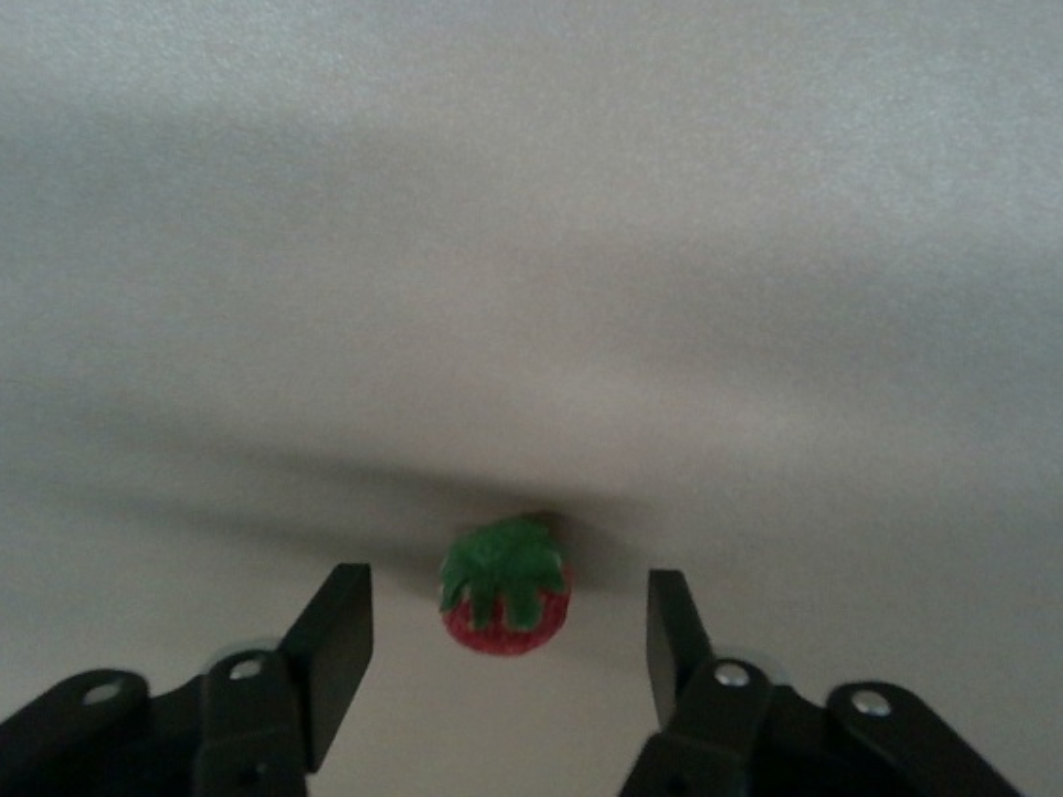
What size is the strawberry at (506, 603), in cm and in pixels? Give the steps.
Real span ≈ 3.0 cm
Edges: (506, 520), (506, 654)
Span in the image = 654 - 520 = 134 px
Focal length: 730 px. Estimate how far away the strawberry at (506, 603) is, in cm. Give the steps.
Distance = focal length × real span / span in the image = 730 × 3.0 / 134 = 16.3 cm
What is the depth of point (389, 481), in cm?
17.9
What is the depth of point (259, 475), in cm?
18.0
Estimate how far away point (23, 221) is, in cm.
16.6
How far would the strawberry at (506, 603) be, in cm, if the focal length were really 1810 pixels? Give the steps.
Distance = focal length × real span / span in the image = 1810 × 3.0 / 134 = 40.5 cm
